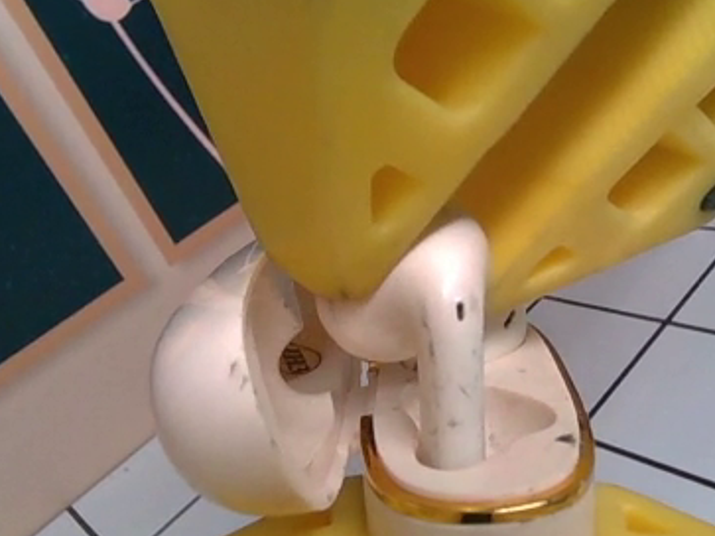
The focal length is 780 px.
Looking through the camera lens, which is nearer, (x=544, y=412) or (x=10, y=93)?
(x=544, y=412)

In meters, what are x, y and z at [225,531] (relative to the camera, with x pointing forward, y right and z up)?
(0.476, -0.076, -0.155)

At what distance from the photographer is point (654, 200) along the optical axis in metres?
0.084

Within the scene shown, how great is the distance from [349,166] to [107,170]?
527 mm

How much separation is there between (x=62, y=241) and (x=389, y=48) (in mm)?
529

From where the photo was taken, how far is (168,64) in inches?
22.43

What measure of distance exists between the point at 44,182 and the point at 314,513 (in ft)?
1.645

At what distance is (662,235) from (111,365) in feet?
1.754

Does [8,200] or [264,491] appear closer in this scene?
[264,491]

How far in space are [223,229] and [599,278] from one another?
0.284 metres

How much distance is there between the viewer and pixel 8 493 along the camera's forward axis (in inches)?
21.61

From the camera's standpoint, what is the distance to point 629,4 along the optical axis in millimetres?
78

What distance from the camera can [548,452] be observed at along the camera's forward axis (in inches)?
2.76

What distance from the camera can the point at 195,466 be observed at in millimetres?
69

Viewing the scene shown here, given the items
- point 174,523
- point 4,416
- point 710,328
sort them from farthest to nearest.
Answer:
point 4,416 → point 174,523 → point 710,328

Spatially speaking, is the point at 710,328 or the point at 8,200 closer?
the point at 710,328

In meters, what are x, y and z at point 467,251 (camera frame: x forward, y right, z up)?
(0.070, 0.010, 0.002)

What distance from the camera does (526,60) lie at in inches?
2.38

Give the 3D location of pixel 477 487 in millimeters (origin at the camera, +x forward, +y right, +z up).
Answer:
(66, 10, -19)

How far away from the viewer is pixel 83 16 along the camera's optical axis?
0.533m

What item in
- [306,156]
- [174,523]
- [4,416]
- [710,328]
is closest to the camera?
[306,156]

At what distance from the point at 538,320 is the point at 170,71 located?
313 mm

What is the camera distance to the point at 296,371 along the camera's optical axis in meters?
0.076
